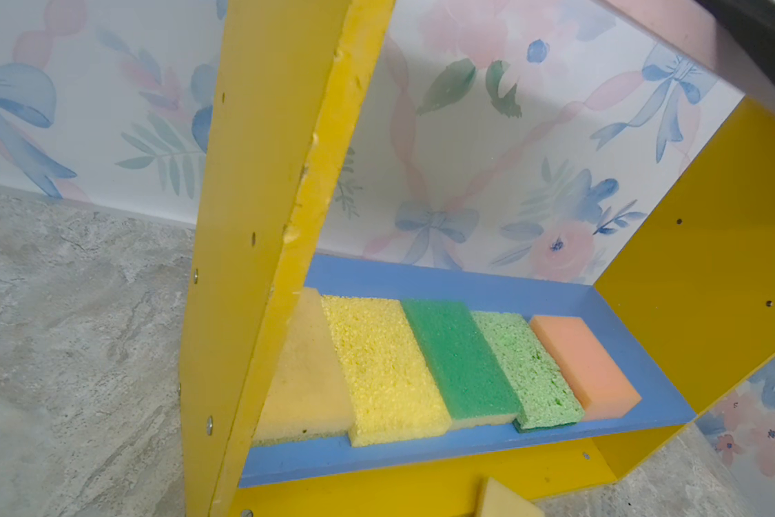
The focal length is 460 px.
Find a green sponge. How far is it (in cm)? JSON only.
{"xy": [481, 402], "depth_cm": 35.5}
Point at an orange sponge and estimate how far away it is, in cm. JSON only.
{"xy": [605, 393], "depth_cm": 41.3}
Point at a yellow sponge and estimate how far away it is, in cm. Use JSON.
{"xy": [399, 407], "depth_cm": 32.3}
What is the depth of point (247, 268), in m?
0.208
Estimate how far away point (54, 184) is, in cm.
55.7
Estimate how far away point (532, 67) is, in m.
0.619
